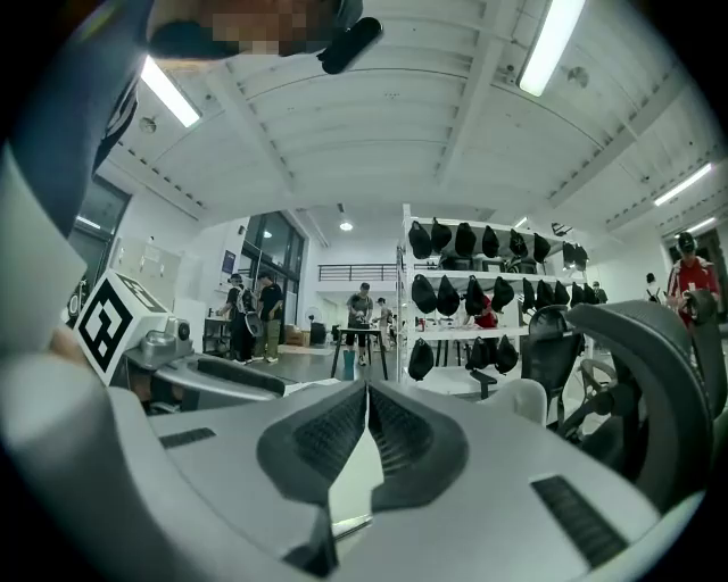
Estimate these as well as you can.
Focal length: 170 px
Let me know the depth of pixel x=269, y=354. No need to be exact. Approx. 3.2m.
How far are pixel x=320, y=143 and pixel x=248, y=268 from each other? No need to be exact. Approx. 4.0m.
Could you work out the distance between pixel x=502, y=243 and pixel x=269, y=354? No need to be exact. Approx. 4.1m.
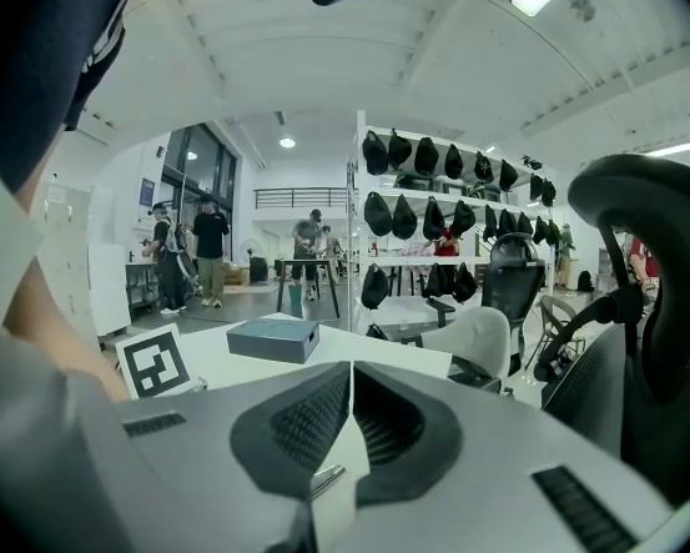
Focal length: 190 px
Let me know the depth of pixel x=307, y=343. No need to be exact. Approx. 0.5m.
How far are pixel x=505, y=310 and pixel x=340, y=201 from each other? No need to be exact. Approx. 5.4m.
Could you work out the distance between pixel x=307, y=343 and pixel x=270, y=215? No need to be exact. Approx. 5.8m.
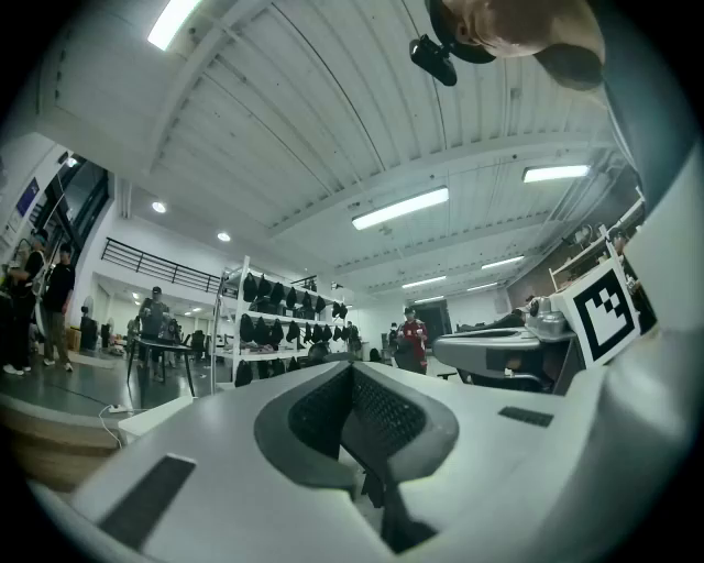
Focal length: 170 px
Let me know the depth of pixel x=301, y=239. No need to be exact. Approx. 2.9m.
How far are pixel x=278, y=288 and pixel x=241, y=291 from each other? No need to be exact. Approx. 0.4m.
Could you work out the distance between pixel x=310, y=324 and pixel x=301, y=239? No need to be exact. Approx. 1.6m.
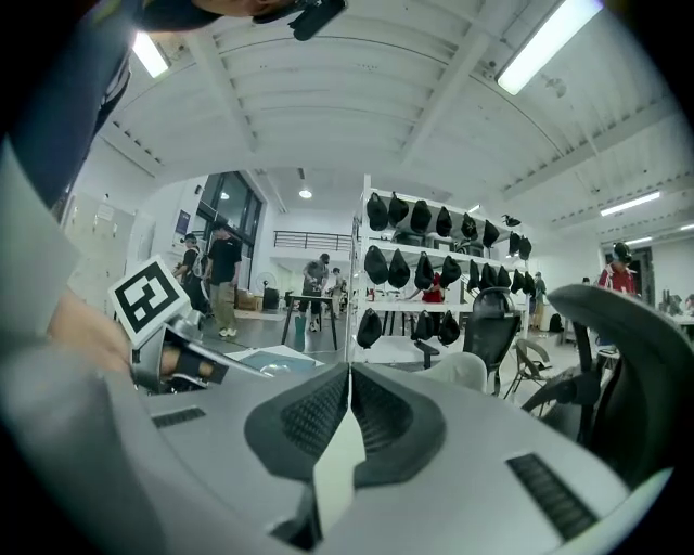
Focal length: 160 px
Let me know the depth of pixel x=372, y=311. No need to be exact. Approx. 1.1m.
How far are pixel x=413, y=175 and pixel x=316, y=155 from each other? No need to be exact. Approx. 1.3m.
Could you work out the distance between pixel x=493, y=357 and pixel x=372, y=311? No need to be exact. Approx. 0.8m.
